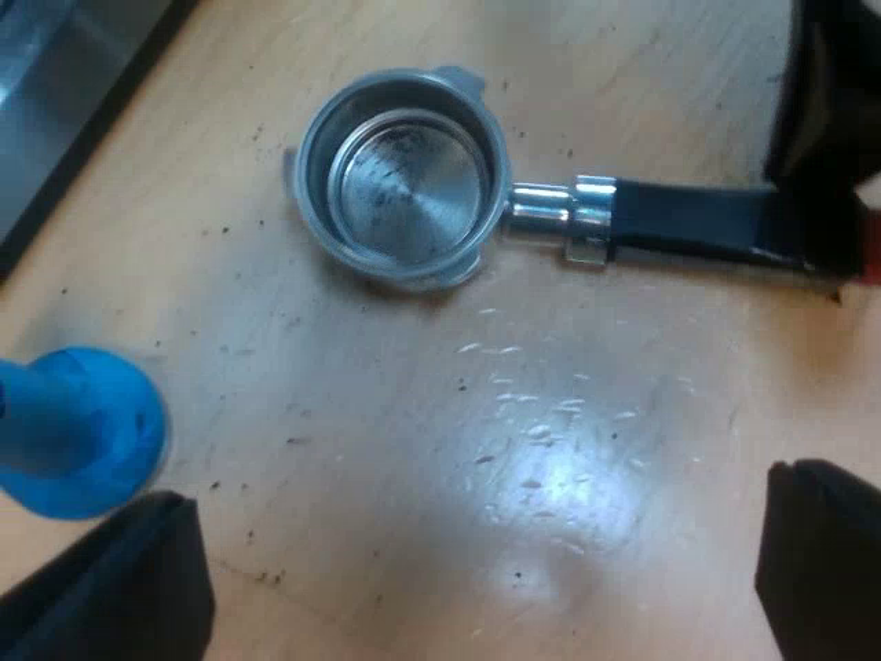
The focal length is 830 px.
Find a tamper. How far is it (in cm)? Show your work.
Position in the image: (75, 434)
Opposite edges: (84, 347), (84, 518)
Size in the image = 518 - 347 = 171 px
True size ≈ 4.9 cm
Depth = focal length · true size / size in the image = 830 · 4.9 / 171 = 23.8 cm
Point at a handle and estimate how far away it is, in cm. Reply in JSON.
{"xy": [688, 221], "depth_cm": 24.8}
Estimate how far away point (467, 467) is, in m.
0.249
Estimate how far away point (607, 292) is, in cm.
26.2
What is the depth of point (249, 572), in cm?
24.2
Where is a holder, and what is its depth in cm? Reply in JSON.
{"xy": [399, 179], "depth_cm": 26.8}
